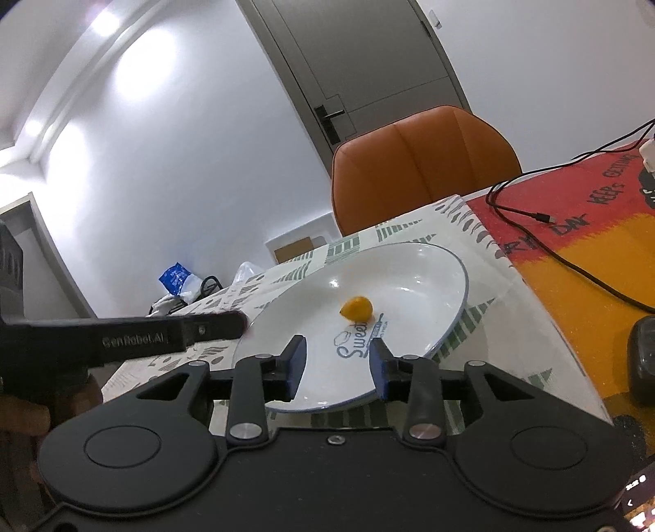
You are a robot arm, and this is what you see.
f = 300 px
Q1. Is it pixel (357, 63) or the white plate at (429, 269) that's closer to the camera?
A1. The white plate at (429, 269) is closer.

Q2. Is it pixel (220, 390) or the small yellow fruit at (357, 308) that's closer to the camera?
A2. Pixel (220, 390) is closer.

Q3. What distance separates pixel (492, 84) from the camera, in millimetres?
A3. 1016mm or so.

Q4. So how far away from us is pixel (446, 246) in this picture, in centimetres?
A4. Roughly 32.2cm from the viewpoint.

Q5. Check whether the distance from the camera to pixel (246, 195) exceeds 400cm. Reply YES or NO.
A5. NO.

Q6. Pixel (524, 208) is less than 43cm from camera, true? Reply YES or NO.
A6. YES.

